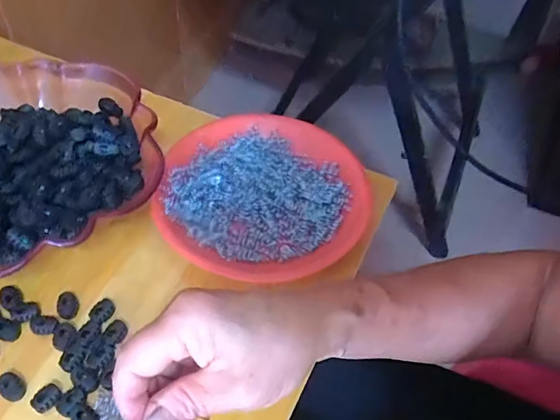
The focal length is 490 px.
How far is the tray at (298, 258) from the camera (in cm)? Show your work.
Edges: (153, 199), (371, 198)
Physical span: about 20.3 cm
Span in pixels = sqrt((371 - 153)^2 + (199 - 198)^2) = 218 px
Depth = focal length * physical span / span in pixels = 490 * 20.3 / 218 = 45.6 cm
